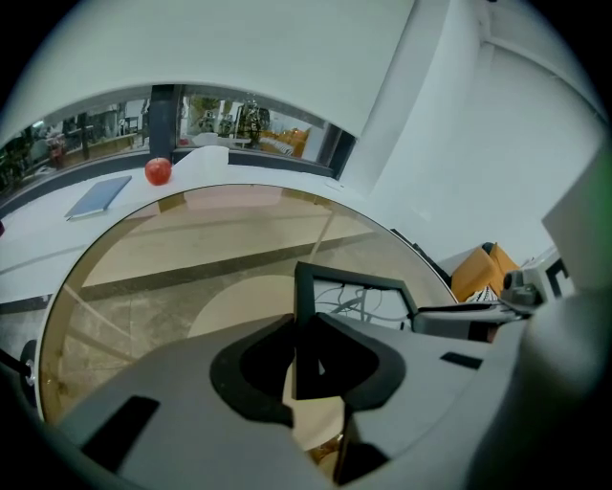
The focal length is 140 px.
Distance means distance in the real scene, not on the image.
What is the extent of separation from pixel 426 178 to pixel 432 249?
0.74m

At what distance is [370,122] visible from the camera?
601 mm

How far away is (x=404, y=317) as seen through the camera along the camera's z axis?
135 mm

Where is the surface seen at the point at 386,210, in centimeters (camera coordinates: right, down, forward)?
(61.8, -27.1, 100.2)

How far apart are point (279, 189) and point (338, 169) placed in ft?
2.23

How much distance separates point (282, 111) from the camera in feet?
2.04

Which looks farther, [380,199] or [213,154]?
[380,199]

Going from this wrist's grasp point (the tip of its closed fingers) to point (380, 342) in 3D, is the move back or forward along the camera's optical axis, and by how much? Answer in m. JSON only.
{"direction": "back", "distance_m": 0.053}

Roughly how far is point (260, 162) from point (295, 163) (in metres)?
0.20

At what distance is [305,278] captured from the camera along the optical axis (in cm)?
12.9

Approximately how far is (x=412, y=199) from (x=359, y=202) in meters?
0.89

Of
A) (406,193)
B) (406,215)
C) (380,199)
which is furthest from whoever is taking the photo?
(406,215)

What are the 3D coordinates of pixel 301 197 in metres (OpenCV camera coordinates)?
(-0.009, -0.115, 0.337)

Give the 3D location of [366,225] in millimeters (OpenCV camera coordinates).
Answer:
(154, -51, 348)

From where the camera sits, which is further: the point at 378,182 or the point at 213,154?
the point at 378,182

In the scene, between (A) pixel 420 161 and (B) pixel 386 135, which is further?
(A) pixel 420 161

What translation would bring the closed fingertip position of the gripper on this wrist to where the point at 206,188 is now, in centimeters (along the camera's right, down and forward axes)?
(-18.8, -15.8, 11.2)

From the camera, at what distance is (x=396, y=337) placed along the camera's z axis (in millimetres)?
58

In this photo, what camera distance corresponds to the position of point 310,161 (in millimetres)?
863

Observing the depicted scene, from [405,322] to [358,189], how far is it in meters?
0.79

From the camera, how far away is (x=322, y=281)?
13.4 cm

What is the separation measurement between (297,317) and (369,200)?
0.83 meters

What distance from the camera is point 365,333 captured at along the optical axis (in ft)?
0.22

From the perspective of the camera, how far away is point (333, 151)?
0.83 m

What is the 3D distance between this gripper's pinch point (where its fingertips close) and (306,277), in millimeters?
33

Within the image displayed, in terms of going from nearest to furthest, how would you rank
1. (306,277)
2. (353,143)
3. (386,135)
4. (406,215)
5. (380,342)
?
(380,342) < (306,277) < (386,135) < (353,143) < (406,215)

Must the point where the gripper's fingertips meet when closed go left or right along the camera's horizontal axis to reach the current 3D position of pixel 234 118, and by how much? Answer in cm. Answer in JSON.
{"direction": "left", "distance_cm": 40.3}
